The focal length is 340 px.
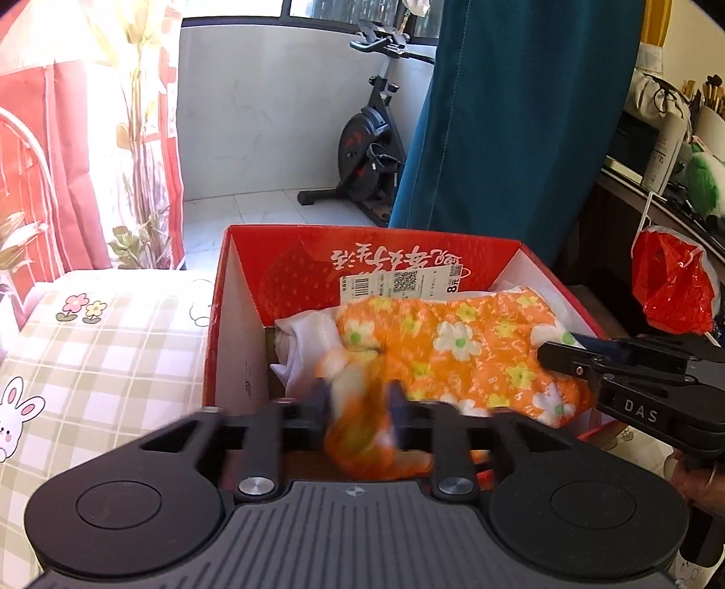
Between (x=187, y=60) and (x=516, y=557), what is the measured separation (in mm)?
1969

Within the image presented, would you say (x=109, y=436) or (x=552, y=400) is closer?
(x=552, y=400)

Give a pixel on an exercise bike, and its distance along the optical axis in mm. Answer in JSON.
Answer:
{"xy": [367, 159], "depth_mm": 1504}

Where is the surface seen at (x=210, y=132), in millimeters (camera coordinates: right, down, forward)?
(-792, -936, 1524)

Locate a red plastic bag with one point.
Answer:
(671, 286)

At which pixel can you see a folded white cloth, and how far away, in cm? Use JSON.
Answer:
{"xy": [304, 345], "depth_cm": 23.6}

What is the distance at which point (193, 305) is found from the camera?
365 millimetres

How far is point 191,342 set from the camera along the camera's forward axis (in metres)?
0.322

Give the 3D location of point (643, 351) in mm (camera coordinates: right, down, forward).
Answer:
(199, 32, 171)

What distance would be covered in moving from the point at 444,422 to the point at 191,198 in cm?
199.7

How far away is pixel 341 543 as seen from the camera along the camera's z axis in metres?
0.045

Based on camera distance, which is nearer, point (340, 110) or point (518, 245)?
point (518, 245)

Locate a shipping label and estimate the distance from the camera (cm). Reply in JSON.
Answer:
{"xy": [399, 283], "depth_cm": 33.4}

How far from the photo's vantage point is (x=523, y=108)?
1.061 ft

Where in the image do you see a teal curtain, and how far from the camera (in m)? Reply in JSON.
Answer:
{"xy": [521, 136], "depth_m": 0.350}

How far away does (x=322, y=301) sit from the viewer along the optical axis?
325 millimetres

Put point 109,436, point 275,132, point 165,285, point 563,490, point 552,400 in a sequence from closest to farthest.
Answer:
point 563,490 < point 552,400 < point 109,436 < point 165,285 < point 275,132

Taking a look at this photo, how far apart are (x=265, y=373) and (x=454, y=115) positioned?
1.164ft

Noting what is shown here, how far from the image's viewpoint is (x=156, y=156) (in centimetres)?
63.0

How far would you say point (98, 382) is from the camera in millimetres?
254

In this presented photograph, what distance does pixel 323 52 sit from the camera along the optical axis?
144.5cm

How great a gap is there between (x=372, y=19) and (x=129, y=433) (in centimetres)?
224.9

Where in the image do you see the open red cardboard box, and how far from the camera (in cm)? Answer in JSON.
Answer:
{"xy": [218, 317], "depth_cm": 18.5}
